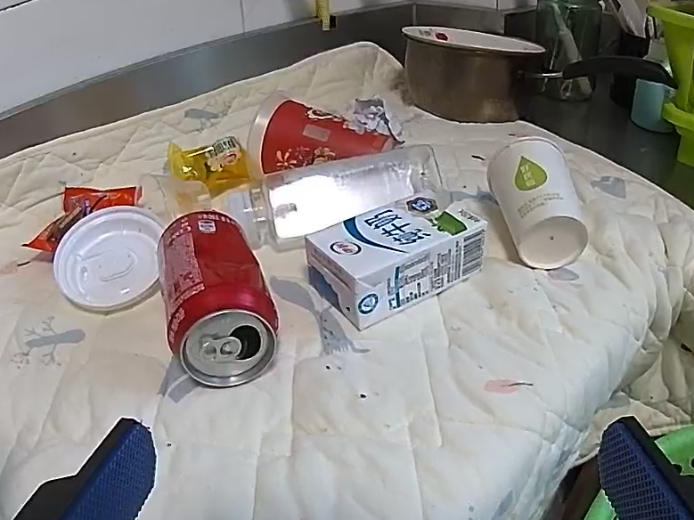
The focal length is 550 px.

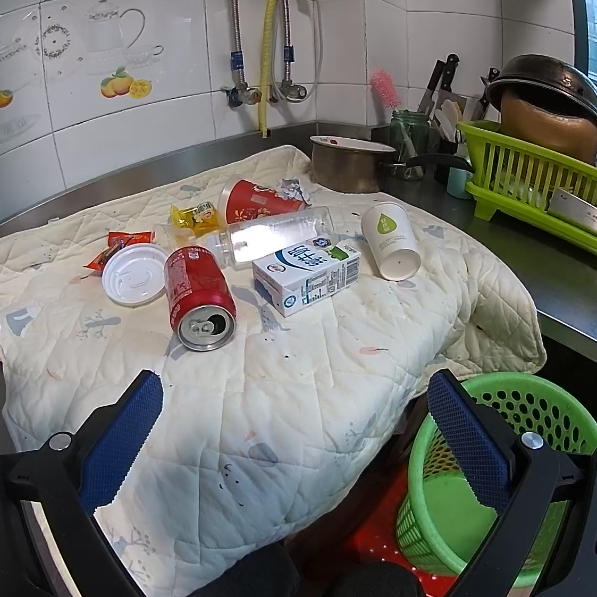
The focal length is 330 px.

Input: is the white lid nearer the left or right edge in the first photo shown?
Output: left
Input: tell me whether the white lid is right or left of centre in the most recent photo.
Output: left
